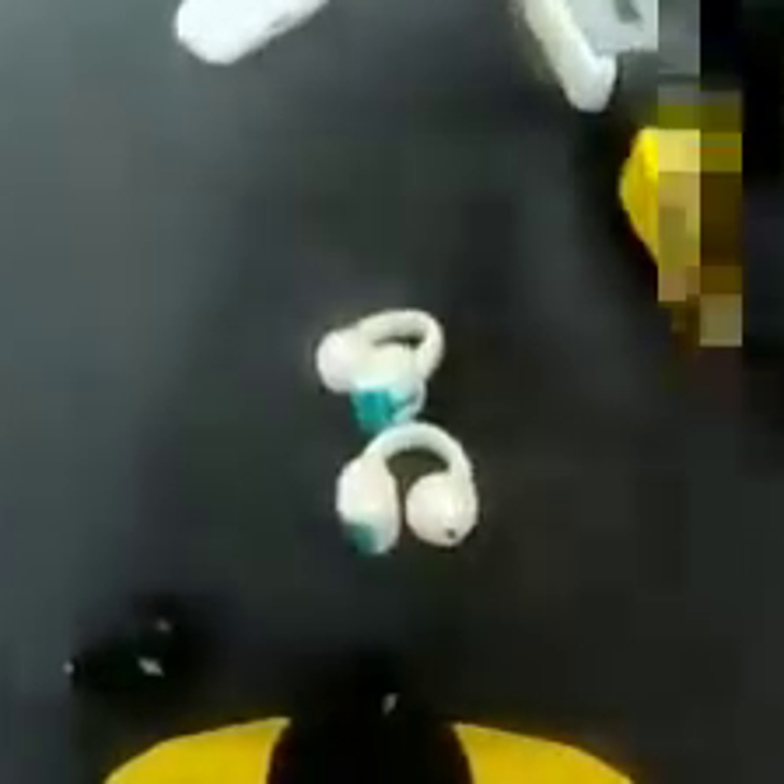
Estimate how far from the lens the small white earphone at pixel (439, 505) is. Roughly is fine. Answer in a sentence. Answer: The estimated depth of the small white earphone at pixel (439, 505) from the camera is 142 mm.
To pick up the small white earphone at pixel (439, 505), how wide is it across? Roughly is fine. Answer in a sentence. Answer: The small white earphone at pixel (439, 505) has a width of 27 mm.
